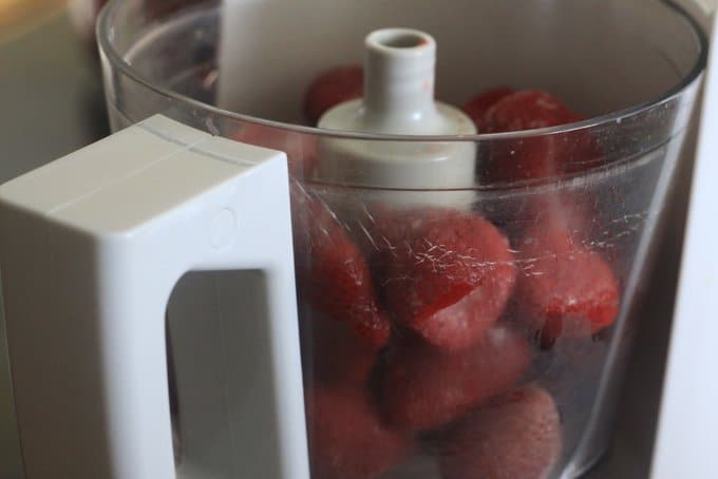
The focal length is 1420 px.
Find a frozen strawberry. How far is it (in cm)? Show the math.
Position in the image: (334, 270)
Edge pixels: (291, 190), (376, 346)
Span in pixels = √((376 - 291)² + (346 - 190)²) = 178 px
True span ≈ 4.0 cm
Distance from the camera = focal length · true span / span in pixels = 1420 · 4.0 / 178 = 31.9 cm
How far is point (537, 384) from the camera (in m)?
0.341
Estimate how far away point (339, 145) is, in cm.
30.5
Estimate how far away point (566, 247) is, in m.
0.326
